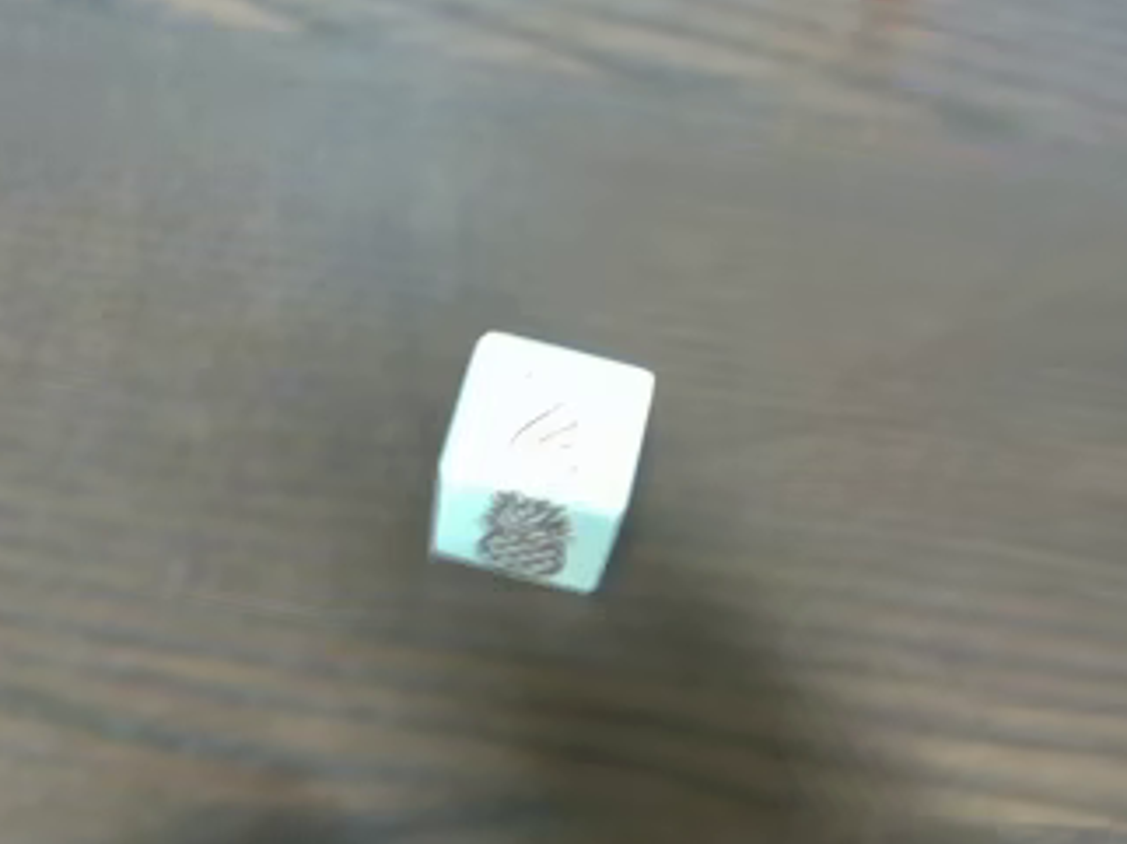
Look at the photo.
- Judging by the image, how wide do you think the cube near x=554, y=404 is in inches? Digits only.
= 1.2
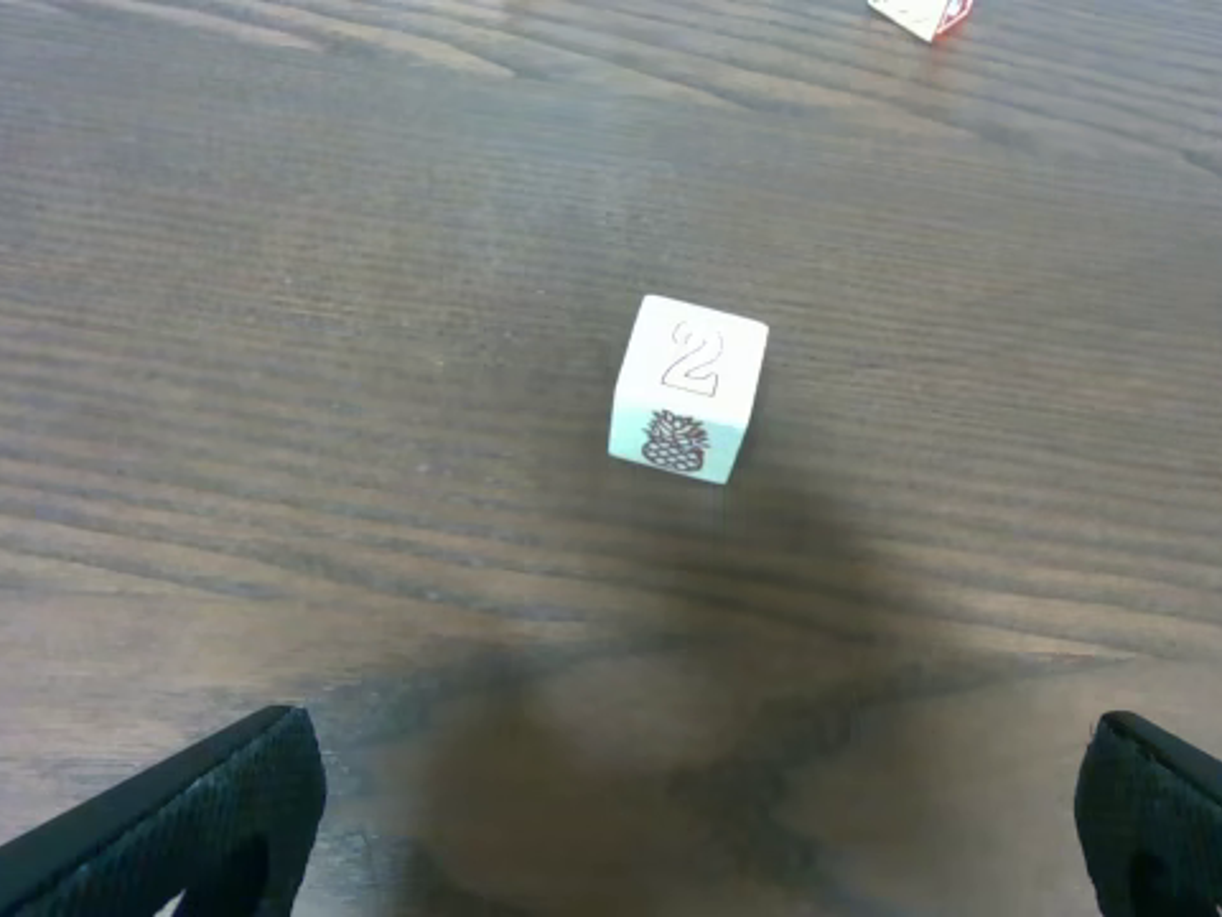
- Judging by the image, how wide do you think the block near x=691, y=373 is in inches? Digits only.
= 1.2
